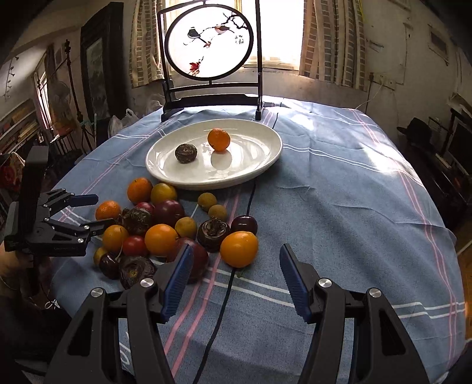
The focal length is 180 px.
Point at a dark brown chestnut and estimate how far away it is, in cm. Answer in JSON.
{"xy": [185, 153], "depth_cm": 31.7}
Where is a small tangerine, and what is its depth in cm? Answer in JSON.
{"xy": [218, 139], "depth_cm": 32.6}
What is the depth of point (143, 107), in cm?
131.1
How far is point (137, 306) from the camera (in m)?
0.057
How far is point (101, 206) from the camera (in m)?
0.211
